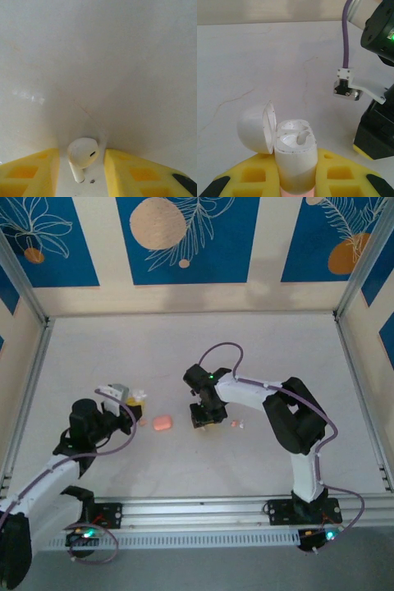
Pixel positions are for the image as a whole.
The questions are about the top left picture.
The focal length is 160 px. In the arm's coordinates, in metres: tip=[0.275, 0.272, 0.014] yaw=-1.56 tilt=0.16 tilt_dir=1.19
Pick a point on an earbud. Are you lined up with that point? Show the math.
Earbud: at (82, 152)
Spot straight below the gripper: (82, 156)
Offset right in the picture ≈ 0.001 m
Offset up in the picture ≈ 0.010 m
Picture right, in the arm's axes = (cos(yaw), sin(yaw)) = (cos(-1.56), sin(-1.56)) = (0.011, -1.000)
Picture up, in the arm's axes = (-sin(yaw), cos(yaw)) = (1.000, 0.011)
Move = offset right × picture right + offset up × picture up = 0.001 × (0.011, -1.000) + 0.010 × (1.000, 0.011) = (0.010, -0.001) m
Goal = tip + move = (0.275, 0.272) + (0.010, -0.001) = (0.285, 0.271) m
Distance to move = √(0.010² + (-0.001)²) = 0.010 m
Lined up (within 0.02 m)? 0.010 < 0.02, so yes
